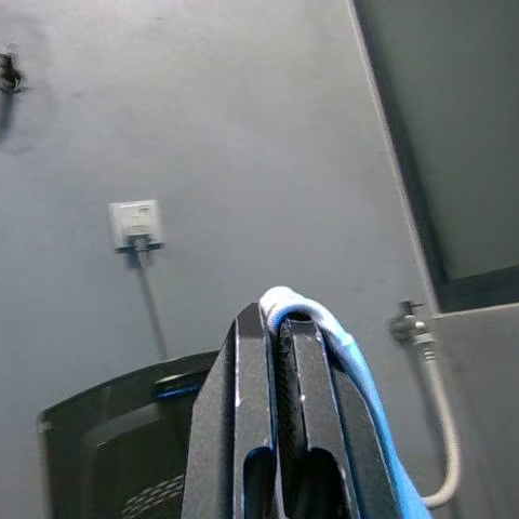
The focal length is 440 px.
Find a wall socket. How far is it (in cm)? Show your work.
Position in the image: (133, 218)
Edges: (112, 227), (160, 221)
Size in pixels = √((160 − 112)² + (227 − 221)²) = 48 px
True size ≈ 8.7 cm
Depth = focal length × true size / size in pixels = 440 × 8.7 / 48 = 79.7 cm
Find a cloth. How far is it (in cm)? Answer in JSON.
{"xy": [280, 302], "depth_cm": 10.1}
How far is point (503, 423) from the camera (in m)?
0.848
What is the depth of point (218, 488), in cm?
6.3
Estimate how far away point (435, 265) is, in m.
0.957
